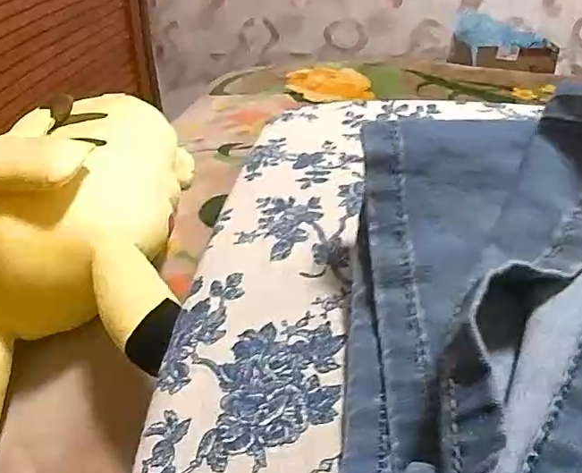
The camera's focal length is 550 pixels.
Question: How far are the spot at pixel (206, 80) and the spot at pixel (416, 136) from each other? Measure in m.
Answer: approximately 2.03 m

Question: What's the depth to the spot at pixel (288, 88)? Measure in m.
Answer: approximately 1.22 m

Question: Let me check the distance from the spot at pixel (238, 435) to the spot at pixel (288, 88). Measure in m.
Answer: approximately 1.12 m

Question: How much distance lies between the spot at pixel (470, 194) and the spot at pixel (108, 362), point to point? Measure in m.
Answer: approximately 0.43 m

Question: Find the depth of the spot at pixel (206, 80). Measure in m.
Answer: approximately 2.13 m

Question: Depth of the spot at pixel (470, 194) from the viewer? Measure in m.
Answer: approximately 0.20 m

